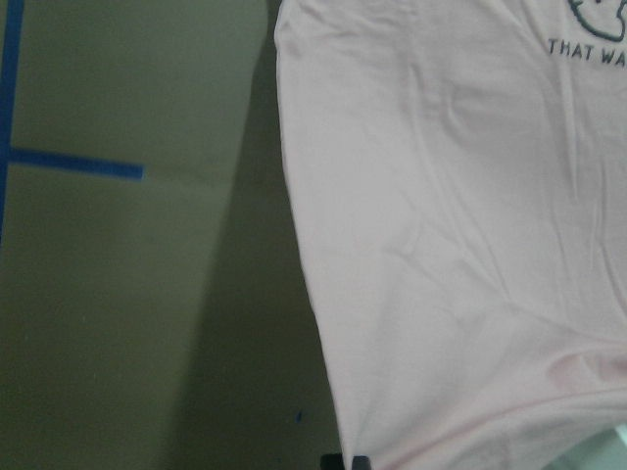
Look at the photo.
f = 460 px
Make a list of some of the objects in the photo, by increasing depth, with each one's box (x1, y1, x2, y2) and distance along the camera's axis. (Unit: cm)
1. blue tape strip: [0, 0, 24, 246]; 29.4 cm
2. blue tape strip: [9, 149, 144, 180]; 30.4 cm

